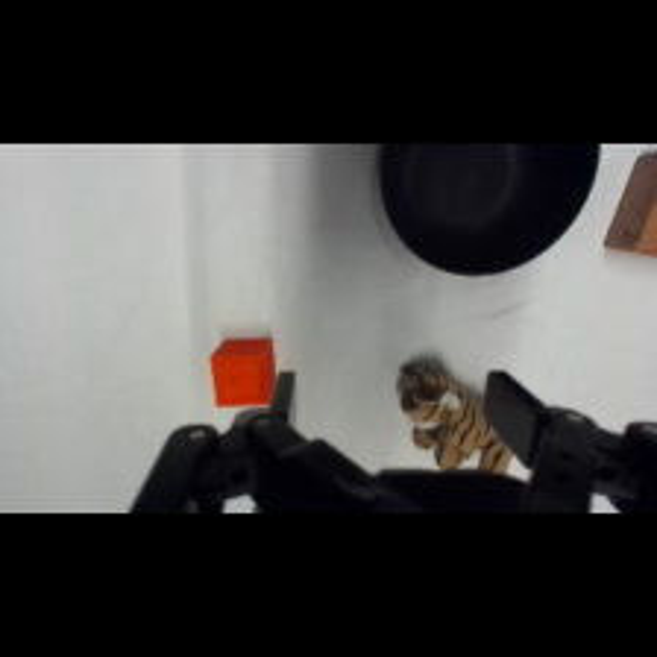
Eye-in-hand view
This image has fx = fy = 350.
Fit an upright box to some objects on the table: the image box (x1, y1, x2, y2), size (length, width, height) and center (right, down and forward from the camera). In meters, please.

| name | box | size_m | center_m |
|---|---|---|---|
| red cube | [211, 340, 276, 408] | [0.061, 0.058, 0.055] | [-0.085, 0.043, 0.379] |

